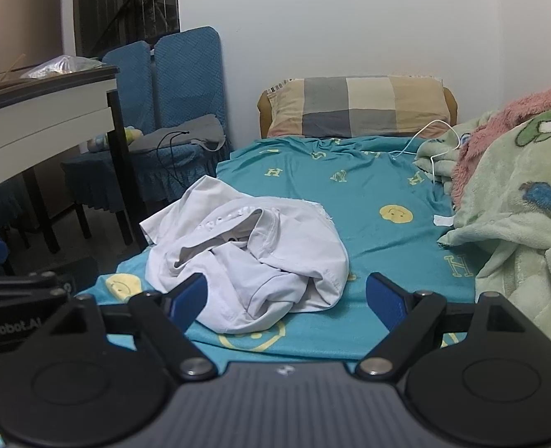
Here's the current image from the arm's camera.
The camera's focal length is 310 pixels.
viewer distance to the surface at [287, 258]	38.3 cm
viewer distance to the surface at [182, 366]	5.9 cm
viewer distance to the surface at [366, 106]	100.4 cm
viewer distance to the surface at [269, 194]	68.5 cm
viewer distance to the surface at [232, 181]	76.6 cm
viewer distance to the surface at [536, 247]	26.8 cm
distance from camera to the surface at [114, 61]	131.5 cm
3D distance between the surface at [269, 194] and the surface at [182, 366]	63.4 cm
